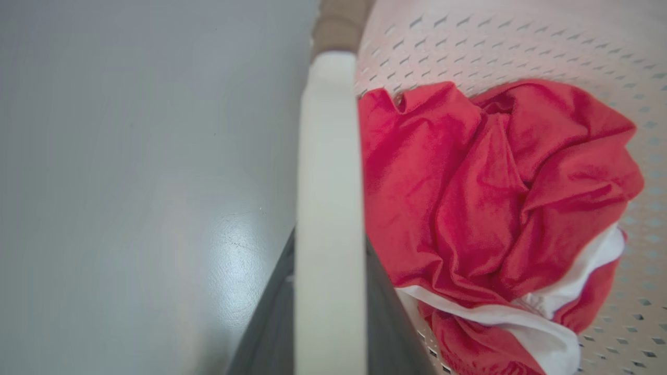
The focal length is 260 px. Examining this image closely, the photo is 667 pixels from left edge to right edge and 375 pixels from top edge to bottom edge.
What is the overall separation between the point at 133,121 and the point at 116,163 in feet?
0.145

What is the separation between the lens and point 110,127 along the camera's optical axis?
239 millimetres

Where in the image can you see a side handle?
[328,129]

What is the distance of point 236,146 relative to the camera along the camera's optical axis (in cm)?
24.6

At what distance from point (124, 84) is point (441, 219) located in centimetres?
30.8

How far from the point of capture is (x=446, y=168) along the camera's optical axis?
6.23 inches

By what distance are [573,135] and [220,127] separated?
0.278 m

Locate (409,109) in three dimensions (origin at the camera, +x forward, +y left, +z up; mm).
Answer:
(156, -48, 54)

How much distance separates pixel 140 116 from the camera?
0.242 m

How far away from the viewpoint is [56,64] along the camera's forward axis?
9.37 inches

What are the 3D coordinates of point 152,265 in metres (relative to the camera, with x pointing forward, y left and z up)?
(0.236, 0.168, -0.064)

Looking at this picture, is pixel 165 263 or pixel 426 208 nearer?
pixel 426 208

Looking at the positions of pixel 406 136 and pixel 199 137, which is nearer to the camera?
pixel 406 136

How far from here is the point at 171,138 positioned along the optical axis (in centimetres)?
24.3

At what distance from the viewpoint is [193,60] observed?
0.808ft

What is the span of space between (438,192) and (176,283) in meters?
0.240

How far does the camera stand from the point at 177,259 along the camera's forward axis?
9.34 inches

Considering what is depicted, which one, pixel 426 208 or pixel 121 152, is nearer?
pixel 426 208
